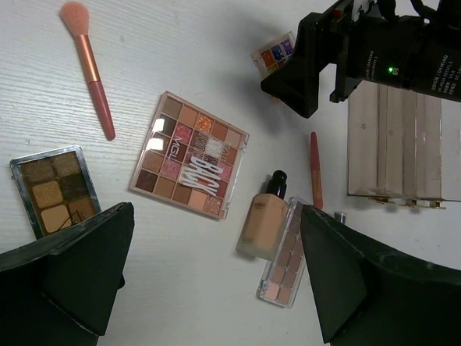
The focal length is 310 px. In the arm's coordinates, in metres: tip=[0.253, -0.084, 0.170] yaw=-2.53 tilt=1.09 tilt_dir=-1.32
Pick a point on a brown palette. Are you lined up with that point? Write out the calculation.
Brown palette: at (55, 189)
Where the gripper would land if lowered straight down: (124, 206)
Gap right in the image ≈ -0.057 m
Gap up in the image ≈ 0.014 m
Image right, in the arm's axes = (cos(yaw), sin(yaw)) = (cos(-2.53), sin(-2.53)) = (-0.819, -0.574)
Image up, in the arm's axes = (-sin(yaw), cos(yaw)) = (0.574, -0.819)
Move = gap right * image right + gap up * image up = -0.057 * (-0.819, -0.574) + 0.014 * (0.574, -0.819) = (0.055, 0.021) m
Goal = tip + move = (0.253, -0.084) + (0.055, 0.021) = (0.308, -0.063) m
Length of the move = sqrt(0.055^2 + 0.021^2) = 0.059 m
Lined up (within 0.02 m)? 0.059 >= 0.02, so no
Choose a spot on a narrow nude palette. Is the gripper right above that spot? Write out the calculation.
Narrow nude palette: at (284, 255)
Where the gripper would land if lowered straight down: (124, 206)
Gap right in the image ≈ 0.194 m
Gap up in the image ≈ -0.059 m
Image right, in the arm's axes = (cos(yaw), sin(yaw)) = (cos(-2.53), sin(-2.53)) = (-0.819, -0.574)
Image up, in the arm's axes = (-sin(yaw), cos(yaw)) = (0.574, -0.819)
Move = gap right * image right + gap up * image up = 0.194 * (-0.819, -0.574) + (-0.059) * (0.574, -0.819) = (-0.193, -0.063) m
Goal = tip + move = (0.253, -0.084) + (-0.193, -0.063) = (0.060, -0.147) m
Length of the move = sqrt((-0.193)^2 + (-0.063)^2) = 0.203 m
Lined up (within 0.02 m)? 0.203 >= 0.02, so no
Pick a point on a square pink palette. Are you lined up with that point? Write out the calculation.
Square pink palette: at (189, 155)
Where the gripper would land if lowered straight down: (124, 206)
Gap right in the image ≈ 0.061 m
Gap up in the image ≈ 0.052 m
Image right, in the arm's axes = (cos(yaw), sin(yaw)) = (cos(-2.53), sin(-2.53)) = (-0.819, -0.574)
Image up, in the arm's axes = (-sin(yaw), cos(yaw)) = (0.574, -0.819)
Move = gap right * image right + gap up * image up = 0.061 * (-0.819, -0.574) + 0.052 * (0.574, -0.819) = (-0.020, -0.078) m
Goal = tip + move = (0.253, -0.084) + (-0.020, -0.078) = (0.233, -0.162) m
Length of the move = sqrt((-0.020)^2 + (-0.078)^2) = 0.081 m
Lined up (within 0.02 m)? 0.081 >= 0.02, so no
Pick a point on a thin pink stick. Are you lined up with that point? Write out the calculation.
Thin pink stick: at (315, 170)
Where the gripper would land if lowered straight down: (124, 206)
Gap right in the image ≈ 0.246 m
Gap up in the image ≈ 0.047 m
Image right, in the arm's axes = (cos(yaw), sin(yaw)) = (cos(-2.53), sin(-2.53)) = (-0.819, -0.574)
Image up, in the arm's axes = (-sin(yaw), cos(yaw)) = (0.574, -0.819)
Move = gap right * image right + gap up * image up = 0.246 * (-0.819, -0.574) + 0.047 * (0.574, -0.819) = (-0.174, -0.180) m
Goal = tip + move = (0.253, -0.084) + (-0.174, -0.180) = (0.079, -0.264) m
Length of the move = sqrt((-0.174)^2 + (-0.180)^2) = 0.250 m
Lined up (within 0.02 m)? 0.250 >= 0.02, so no
